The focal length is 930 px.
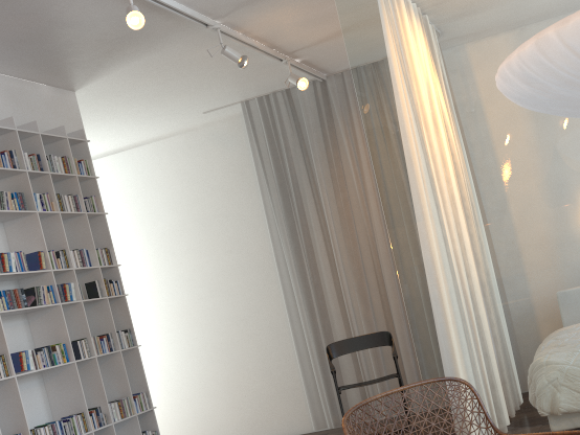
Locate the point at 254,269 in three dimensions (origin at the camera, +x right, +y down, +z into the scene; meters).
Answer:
(-0.30, 0.45, 8.01)

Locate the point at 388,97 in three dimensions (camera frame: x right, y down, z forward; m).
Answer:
(0.44, -0.53, 4.22)

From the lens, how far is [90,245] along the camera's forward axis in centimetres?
570

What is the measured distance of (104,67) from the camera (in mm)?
6009

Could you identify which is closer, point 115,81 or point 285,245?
point 115,81

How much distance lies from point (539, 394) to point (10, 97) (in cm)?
356

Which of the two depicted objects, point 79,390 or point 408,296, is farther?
point 79,390

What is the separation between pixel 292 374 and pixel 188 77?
8.84ft

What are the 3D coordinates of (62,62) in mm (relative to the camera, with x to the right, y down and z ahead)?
(-1312, -886, 5735)

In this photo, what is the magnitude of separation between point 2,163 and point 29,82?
3.19 ft

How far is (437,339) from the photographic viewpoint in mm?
4126

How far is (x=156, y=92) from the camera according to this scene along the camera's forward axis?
686 cm

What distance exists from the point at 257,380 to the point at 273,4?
3.62 metres

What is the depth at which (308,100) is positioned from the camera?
750 cm

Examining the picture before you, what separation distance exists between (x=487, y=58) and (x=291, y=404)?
4545 millimetres

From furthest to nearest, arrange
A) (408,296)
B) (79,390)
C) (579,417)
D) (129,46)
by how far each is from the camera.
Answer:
(129,46) > (79,390) > (408,296) > (579,417)

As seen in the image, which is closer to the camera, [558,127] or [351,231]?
[558,127]

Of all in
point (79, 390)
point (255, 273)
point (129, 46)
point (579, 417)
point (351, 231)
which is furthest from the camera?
point (255, 273)

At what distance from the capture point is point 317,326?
7.42 metres

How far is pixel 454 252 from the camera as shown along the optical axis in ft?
13.5

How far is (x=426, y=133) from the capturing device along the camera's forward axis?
4154 millimetres

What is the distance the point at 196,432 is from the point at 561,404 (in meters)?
4.88

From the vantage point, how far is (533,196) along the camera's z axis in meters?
3.98
